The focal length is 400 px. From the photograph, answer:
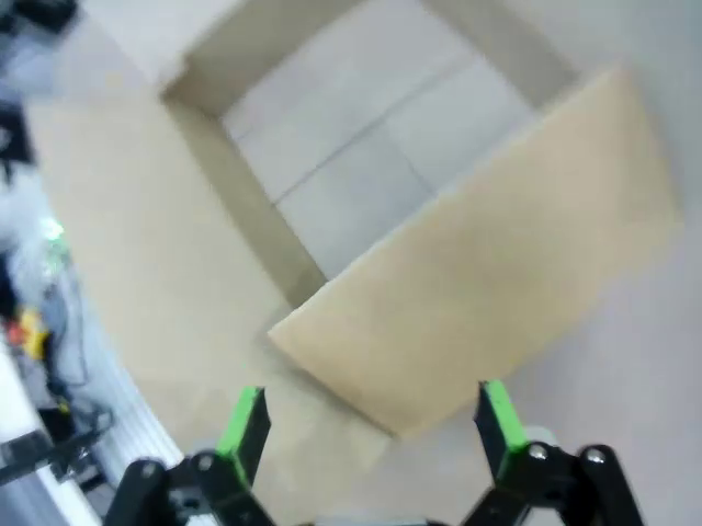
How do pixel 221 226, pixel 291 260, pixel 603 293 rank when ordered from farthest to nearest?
pixel 291 260 → pixel 221 226 → pixel 603 293

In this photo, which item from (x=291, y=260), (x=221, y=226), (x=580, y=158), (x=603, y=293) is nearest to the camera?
(x=580, y=158)

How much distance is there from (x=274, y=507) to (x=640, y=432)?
1.129 ft

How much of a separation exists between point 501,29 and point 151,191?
28.3cm

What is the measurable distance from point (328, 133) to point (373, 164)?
0.185 ft

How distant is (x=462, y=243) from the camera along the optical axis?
18.8 cm

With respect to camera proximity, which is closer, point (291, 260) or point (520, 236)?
point (520, 236)

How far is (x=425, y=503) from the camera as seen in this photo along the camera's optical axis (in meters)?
0.356

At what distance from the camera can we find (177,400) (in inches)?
6.94

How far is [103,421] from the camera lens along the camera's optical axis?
2.061ft

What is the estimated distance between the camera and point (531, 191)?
0.177m

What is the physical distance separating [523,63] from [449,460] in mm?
360

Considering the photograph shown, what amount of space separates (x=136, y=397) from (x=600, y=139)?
29.14 inches

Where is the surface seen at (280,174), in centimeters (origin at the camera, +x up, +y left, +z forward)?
(9.8, 7.1, 38.0)

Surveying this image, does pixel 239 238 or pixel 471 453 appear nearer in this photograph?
pixel 239 238

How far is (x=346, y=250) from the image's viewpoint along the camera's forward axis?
14.24 inches

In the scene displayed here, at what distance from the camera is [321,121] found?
367 mm

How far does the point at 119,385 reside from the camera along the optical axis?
627 millimetres

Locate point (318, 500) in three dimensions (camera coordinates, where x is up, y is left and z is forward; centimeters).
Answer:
(-12.6, 1.9, 19.5)

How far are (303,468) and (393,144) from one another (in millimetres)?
278

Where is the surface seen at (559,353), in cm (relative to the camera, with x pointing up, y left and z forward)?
(-7.1, -18.5, 31.5)

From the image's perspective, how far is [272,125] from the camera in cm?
38.3

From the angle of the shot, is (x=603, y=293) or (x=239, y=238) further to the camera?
(x=239, y=238)
